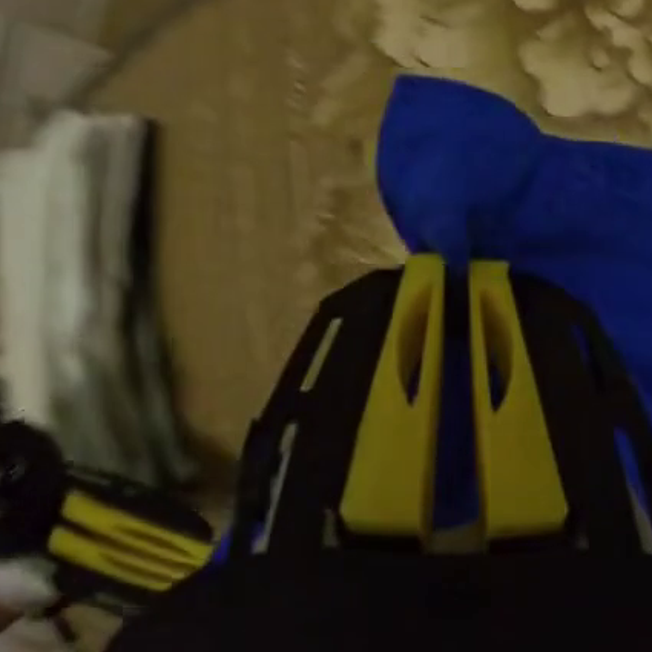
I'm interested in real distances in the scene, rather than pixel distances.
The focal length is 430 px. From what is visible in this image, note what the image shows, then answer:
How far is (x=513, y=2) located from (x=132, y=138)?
1.125 ft

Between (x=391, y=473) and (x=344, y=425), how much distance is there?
0.013m

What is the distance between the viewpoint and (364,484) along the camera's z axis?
0.069 m

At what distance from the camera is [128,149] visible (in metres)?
0.374

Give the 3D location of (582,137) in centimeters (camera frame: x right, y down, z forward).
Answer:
(12.9, -9.8, 18.2)

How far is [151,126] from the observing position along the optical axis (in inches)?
16.41

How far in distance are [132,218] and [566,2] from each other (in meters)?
0.395

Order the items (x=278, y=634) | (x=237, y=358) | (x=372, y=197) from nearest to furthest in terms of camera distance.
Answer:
(x=278, y=634) < (x=372, y=197) < (x=237, y=358)

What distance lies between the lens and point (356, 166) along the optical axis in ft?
0.886

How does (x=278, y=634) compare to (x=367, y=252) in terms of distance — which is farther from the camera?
(x=367, y=252)

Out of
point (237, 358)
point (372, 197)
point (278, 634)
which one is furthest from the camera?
point (237, 358)

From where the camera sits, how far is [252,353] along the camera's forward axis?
1.163 feet

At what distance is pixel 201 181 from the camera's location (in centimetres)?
37.0

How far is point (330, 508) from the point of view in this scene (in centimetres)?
6.8

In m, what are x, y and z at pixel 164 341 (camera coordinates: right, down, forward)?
(-0.162, 0.017, 0.433)

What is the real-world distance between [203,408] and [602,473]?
1.270 feet

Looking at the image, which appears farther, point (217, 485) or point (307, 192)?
point (217, 485)

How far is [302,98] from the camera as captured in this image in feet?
0.954

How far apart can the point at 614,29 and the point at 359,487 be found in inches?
9.76

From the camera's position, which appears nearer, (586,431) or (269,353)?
(586,431)

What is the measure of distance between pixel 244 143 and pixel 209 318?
149mm

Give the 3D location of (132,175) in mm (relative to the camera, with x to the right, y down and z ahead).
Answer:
(-188, -132, 384)

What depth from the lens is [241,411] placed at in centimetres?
37.4
